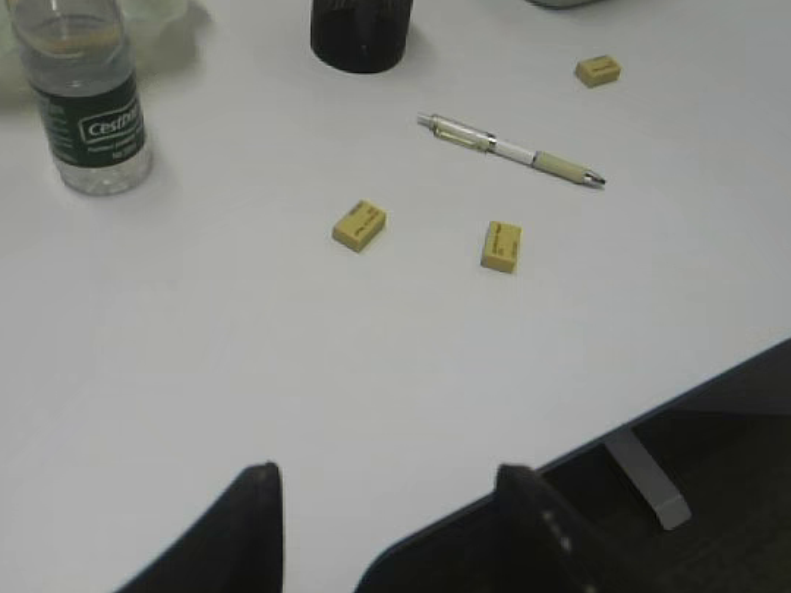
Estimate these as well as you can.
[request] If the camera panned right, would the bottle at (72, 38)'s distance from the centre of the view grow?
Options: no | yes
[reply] yes
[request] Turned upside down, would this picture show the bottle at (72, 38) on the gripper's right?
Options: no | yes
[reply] yes
